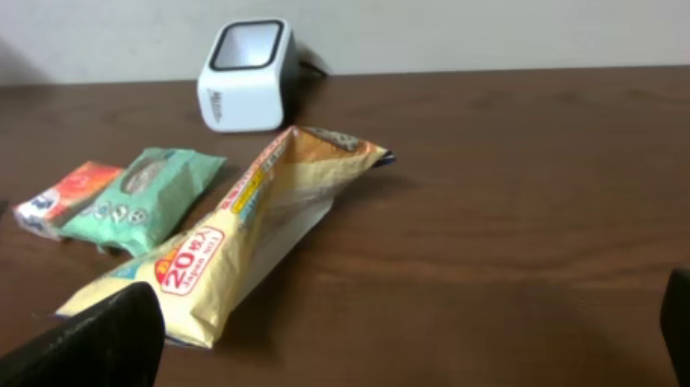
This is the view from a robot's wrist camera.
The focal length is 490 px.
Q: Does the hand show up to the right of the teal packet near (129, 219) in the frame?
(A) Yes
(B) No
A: A
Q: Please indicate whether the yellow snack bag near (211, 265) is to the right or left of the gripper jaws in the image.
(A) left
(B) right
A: A
